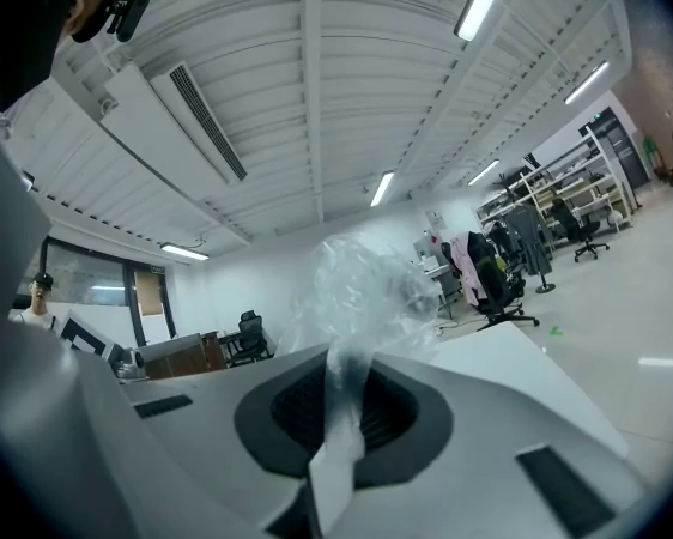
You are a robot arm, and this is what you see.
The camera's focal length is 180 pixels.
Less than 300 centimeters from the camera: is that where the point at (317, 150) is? Yep
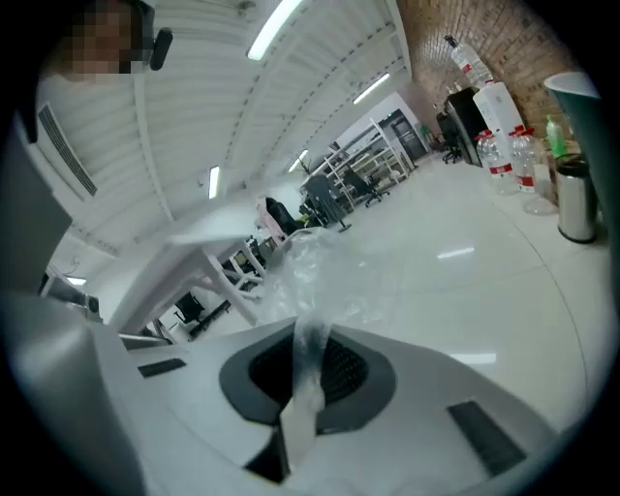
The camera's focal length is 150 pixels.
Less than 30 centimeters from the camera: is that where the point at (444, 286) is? Nope
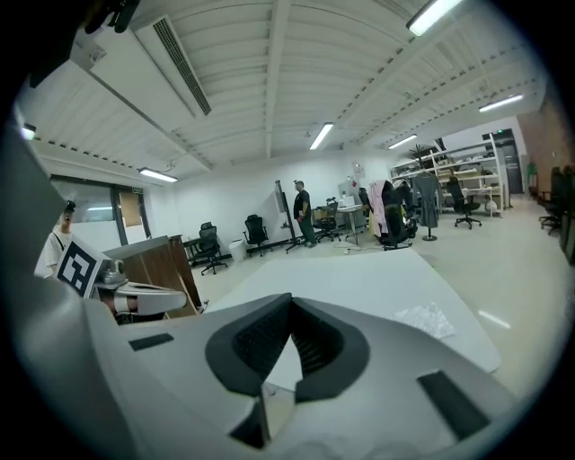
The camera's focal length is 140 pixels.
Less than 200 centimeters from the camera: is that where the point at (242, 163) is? Nope
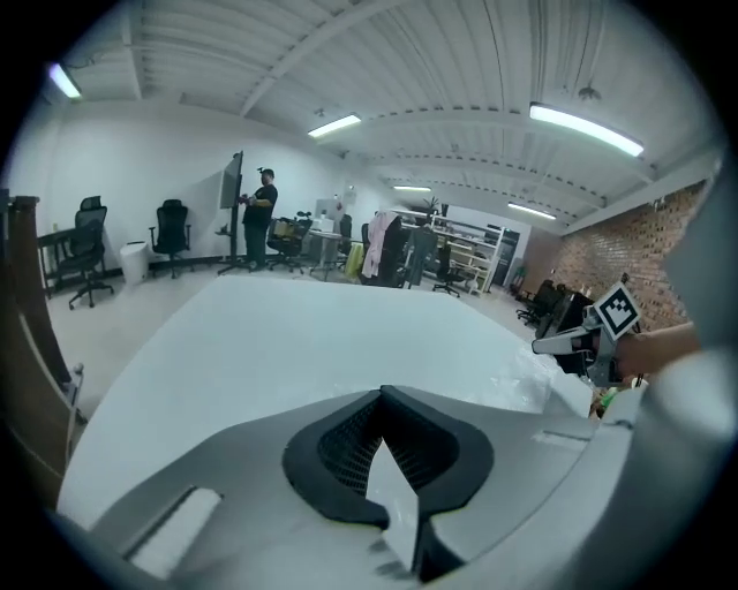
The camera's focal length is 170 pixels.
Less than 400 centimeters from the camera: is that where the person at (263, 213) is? Yep
